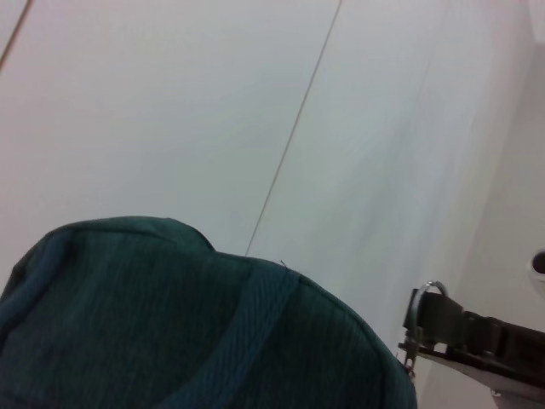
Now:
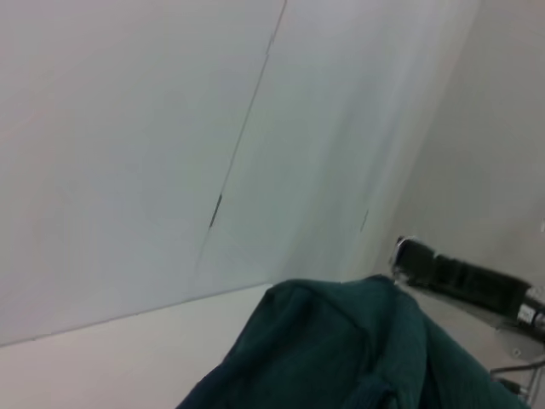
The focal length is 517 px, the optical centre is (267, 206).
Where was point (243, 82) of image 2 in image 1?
[253, 186]
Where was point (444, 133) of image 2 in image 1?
[478, 275]
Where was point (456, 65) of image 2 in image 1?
[484, 209]
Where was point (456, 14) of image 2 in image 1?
[475, 159]
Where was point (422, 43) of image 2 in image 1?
[441, 180]
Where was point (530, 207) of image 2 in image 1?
out of view
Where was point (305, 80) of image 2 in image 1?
[317, 195]
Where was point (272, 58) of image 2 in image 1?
[283, 169]
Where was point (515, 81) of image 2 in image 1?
out of view
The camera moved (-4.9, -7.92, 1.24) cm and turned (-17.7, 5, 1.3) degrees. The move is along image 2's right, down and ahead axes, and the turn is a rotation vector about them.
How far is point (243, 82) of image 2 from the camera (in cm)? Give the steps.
In image 1: (253, 186)
Lens distortion: small
With the camera's turn undone = (253, 186) rotated by (17.7, -5, -1.3) degrees = (203, 19)
Parallax in y = 19 - 82 = -63 px
Pixels from centre = 19 - 206 = -187 px
Depth = (focal length * move down - pixels from centre * move ahead) / parallax = (517 * (-7.92) - (-187) * 1.24) / (-63) = (-4094.64 - (-231.88)) / (-63) = -3862.76 / (-63) = 61.3 cm
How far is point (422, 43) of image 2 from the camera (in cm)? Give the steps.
In image 1: (441, 180)
Lens distortion: small
With the camera's turn undone = (441, 180) rotated by (17.7, -5, -1.3) degrees = (399, 11)
Parallax in y = 11 - 43 = -32 px
Pixels from centre = 11 - 206 = -195 px
Depth = (focal length * move down - pixels from centre * move ahead) / parallax = (517 * (-7.92) - (-195) * 1.24) / (-32) = (-4094.64 - (-241.8)) / (-32) = -3852.84 / (-32) = 120.4 cm
